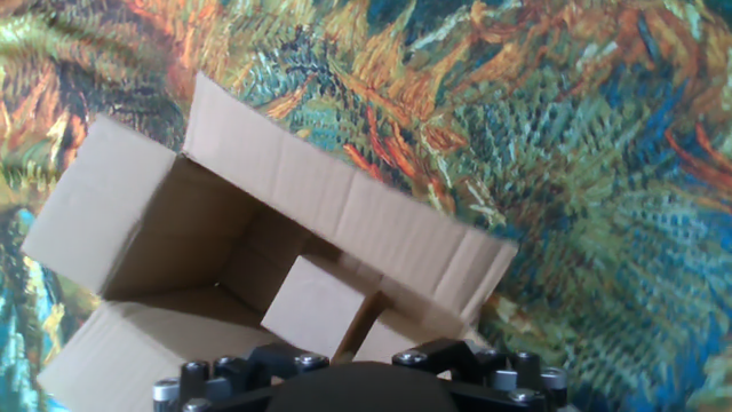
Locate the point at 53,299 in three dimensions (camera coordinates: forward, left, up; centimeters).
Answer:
(49.4, 30.1, -9.3)

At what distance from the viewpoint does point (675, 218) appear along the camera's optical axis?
0.389 meters

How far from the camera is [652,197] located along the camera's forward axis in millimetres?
393

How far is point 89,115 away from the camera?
0.508 m

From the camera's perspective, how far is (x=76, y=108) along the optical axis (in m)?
0.511

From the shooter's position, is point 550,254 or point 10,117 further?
point 10,117

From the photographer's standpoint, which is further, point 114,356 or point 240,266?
point 240,266

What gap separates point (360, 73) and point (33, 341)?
1.305ft

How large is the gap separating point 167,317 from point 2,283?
0.900ft

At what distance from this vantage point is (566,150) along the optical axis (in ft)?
1.349

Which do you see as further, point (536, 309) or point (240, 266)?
point (240, 266)

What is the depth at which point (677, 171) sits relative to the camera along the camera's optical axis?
392 mm

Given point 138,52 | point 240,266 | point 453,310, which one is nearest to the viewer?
point 453,310

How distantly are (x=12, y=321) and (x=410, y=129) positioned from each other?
42.3cm

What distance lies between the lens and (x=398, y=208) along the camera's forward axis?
0.856ft

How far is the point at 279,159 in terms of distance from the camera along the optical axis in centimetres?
28.3

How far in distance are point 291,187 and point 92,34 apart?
1.159 ft

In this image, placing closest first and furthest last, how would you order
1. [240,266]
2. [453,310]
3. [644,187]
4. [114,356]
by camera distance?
[453,310] < [114,356] < [644,187] < [240,266]

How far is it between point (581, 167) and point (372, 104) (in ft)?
0.586

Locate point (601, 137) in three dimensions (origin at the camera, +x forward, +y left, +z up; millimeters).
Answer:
(407, -181, 49)

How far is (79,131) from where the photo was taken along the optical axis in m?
0.507

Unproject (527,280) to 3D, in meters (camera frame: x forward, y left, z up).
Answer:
(0.406, -0.124, -0.063)

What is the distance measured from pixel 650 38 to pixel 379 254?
0.293 meters
